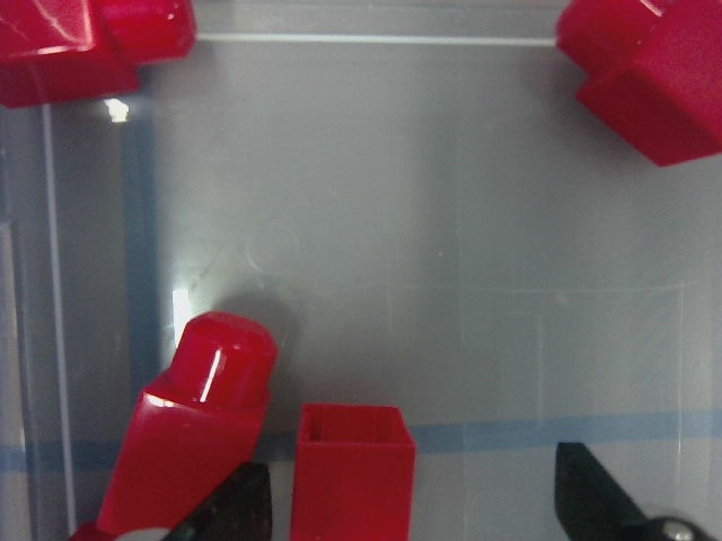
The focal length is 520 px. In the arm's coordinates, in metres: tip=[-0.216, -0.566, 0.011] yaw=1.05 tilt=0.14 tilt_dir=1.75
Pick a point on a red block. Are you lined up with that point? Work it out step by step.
Red block: pixel (350, 473)
Going straight down, the gripper lands at: (404, 460)
Offset right in the image ≈ -0.018 m
Offset up in the image ≈ 0.007 m (measured in the arm's xy plane; from this camera angle, the point appears below the landing spot)
Image right, in the arm's axes = (cos(yaw), sin(yaw)) = (cos(1.05), sin(1.05)) = (0.498, 0.867)
Image up, in the arm's axes = (-sin(yaw), cos(yaw)) = (-0.867, 0.498)
Move = offset right * image right + offset up * image up = -0.018 * (0.498, 0.867) + 0.007 * (-0.867, 0.498) = (-0.015, -0.012) m
Target = tip + move = (-0.216, -0.566) + (-0.015, -0.012) = (-0.231, -0.578) m
Length of the move = sqrt((-0.015)^2 + (-0.012)^2) = 0.019 m
Lined up (within 0.02 m)? 0.019 < 0.02, so yes
